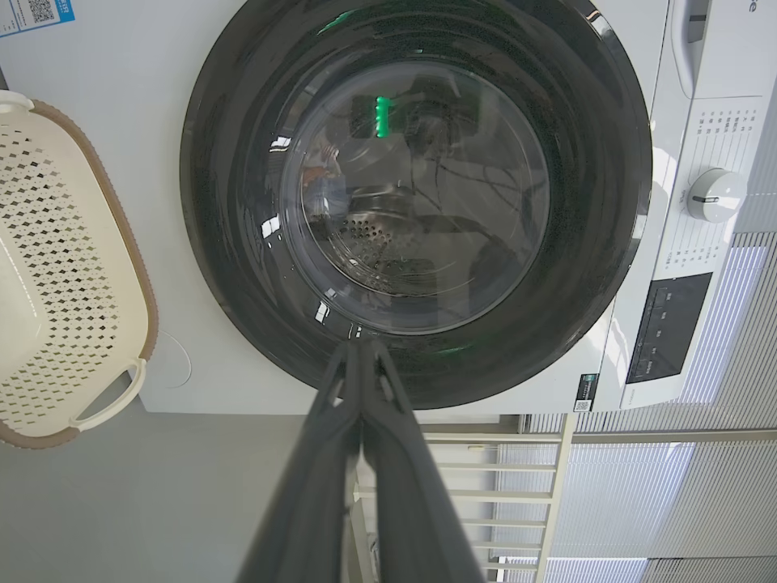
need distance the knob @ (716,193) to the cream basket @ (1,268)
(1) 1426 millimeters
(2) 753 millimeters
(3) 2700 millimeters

(2)

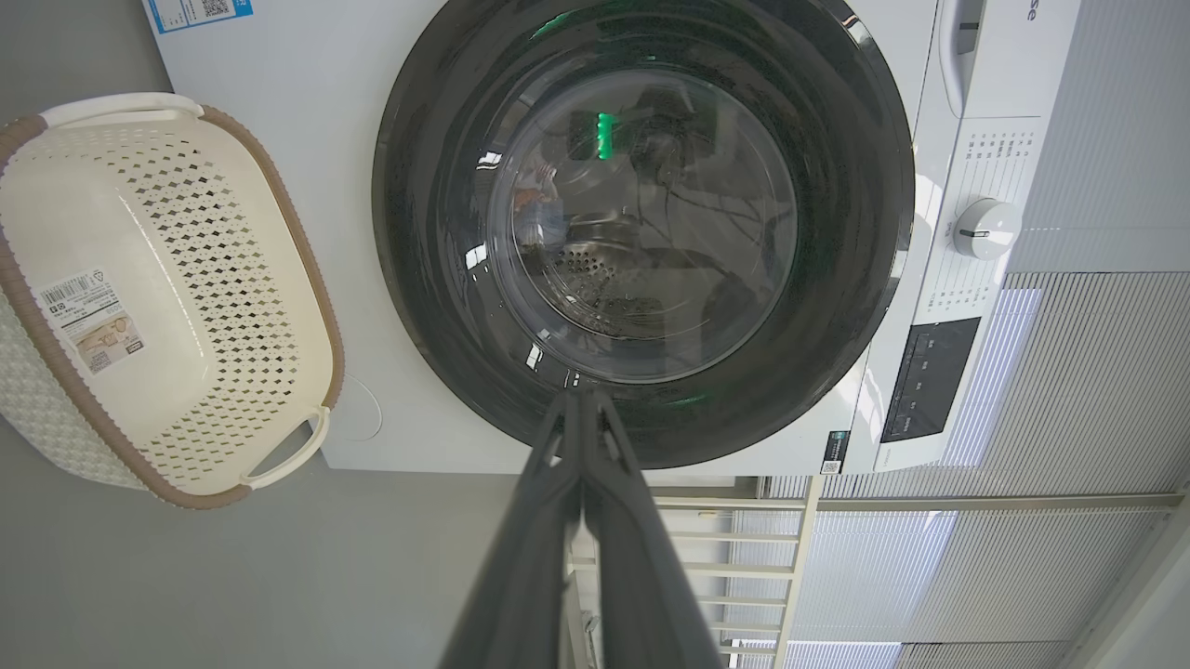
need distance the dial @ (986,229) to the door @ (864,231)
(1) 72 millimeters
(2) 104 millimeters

(2)

